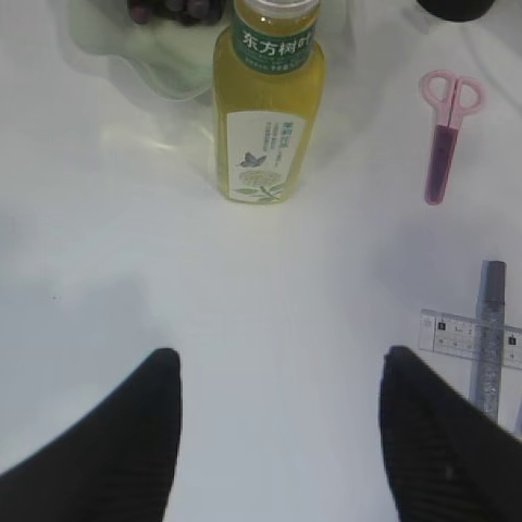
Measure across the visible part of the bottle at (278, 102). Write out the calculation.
Physical span ≈ 5.8 cm
Opposite edges: (213, 102), (319, 102)
Apparent span = 319 - 213 = 106 px
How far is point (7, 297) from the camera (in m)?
0.365
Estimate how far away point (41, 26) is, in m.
0.437
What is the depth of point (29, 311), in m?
0.363
